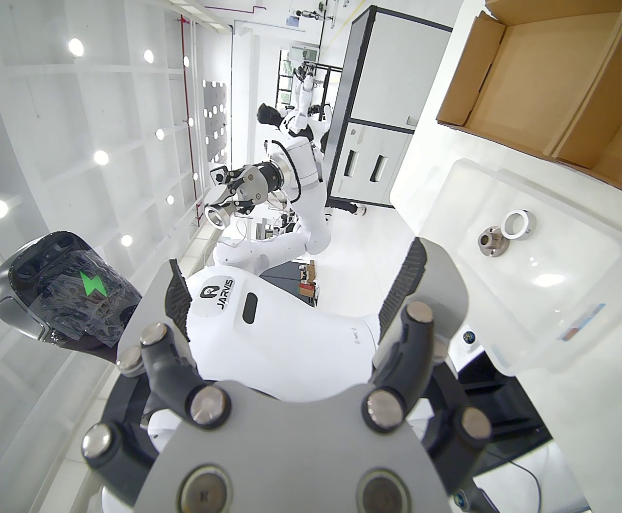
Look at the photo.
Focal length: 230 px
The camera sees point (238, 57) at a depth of 5.25 m.
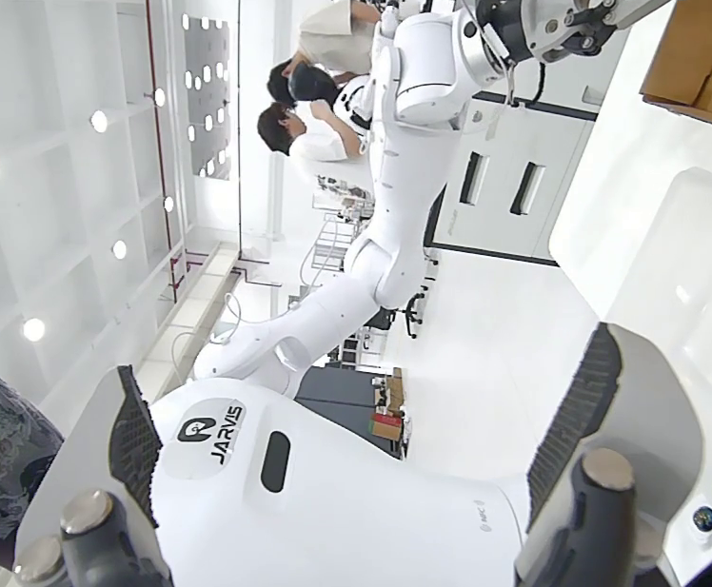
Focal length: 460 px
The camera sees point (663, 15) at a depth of 0.63 m.
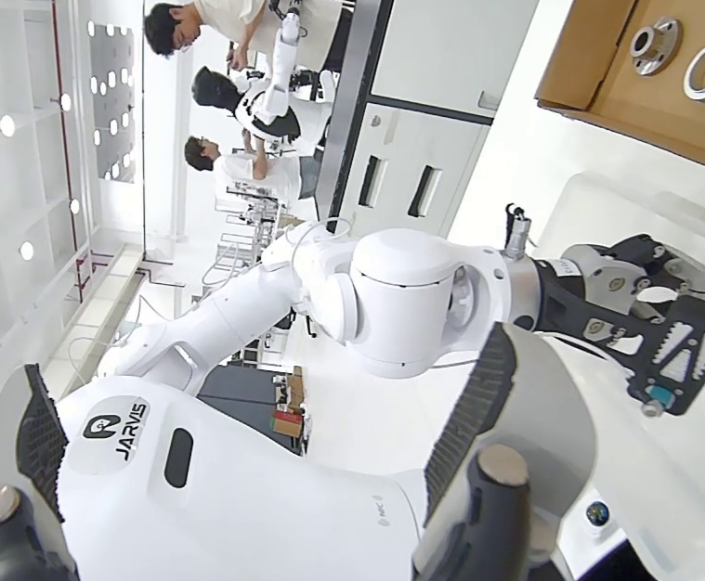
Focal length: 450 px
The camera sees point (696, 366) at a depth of 0.28 m.
